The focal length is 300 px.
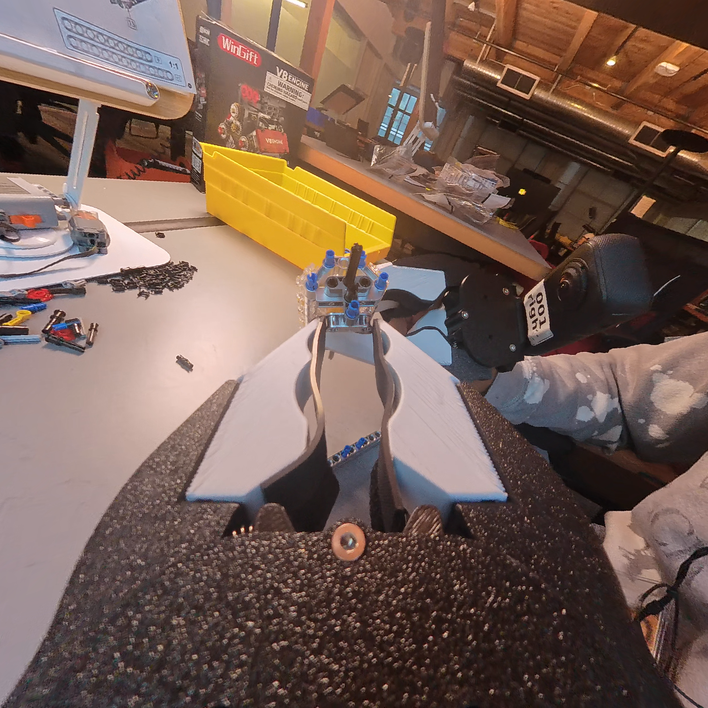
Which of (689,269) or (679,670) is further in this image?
(689,269)

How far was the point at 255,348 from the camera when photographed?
30.5 centimetres

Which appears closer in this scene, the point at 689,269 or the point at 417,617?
the point at 417,617

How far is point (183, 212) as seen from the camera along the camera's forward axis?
493mm

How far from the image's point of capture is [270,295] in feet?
1.291

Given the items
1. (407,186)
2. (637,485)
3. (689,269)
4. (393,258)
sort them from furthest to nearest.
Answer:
(689,269) → (407,186) → (393,258) → (637,485)

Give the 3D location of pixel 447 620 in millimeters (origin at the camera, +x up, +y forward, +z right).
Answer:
(-39, 43, 14)

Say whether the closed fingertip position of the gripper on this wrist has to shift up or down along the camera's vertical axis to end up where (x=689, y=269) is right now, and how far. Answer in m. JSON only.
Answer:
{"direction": "up", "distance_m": 0.265}

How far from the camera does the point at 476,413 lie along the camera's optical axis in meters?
0.084

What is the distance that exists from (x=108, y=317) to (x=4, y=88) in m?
2.265

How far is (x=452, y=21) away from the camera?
4.975 m

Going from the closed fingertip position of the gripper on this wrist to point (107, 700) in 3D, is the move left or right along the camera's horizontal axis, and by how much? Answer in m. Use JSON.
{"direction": "left", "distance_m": 0.030}

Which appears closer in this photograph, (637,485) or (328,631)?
(328,631)

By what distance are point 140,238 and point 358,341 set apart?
1.172 ft

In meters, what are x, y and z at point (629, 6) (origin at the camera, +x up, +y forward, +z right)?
(3.063, 2.615, 2.427)

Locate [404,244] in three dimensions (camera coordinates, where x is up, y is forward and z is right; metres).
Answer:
(0.259, 0.703, 0.120)

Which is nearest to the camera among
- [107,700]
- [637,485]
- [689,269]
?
[107,700]

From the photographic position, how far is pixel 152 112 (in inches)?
11.66

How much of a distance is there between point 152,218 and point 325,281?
1.453ft

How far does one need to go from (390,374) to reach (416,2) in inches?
206.71

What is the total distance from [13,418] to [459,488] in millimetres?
253

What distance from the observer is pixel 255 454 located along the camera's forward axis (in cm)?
7.2

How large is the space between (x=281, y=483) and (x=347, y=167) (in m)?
0.721

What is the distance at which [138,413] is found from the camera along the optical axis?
20.9 cm

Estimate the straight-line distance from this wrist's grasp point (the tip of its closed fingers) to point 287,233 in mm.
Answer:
372

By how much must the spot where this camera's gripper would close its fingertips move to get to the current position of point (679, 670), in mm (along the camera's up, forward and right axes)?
(-196, 18, 187)

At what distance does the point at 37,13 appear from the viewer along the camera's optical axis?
8.18 inches
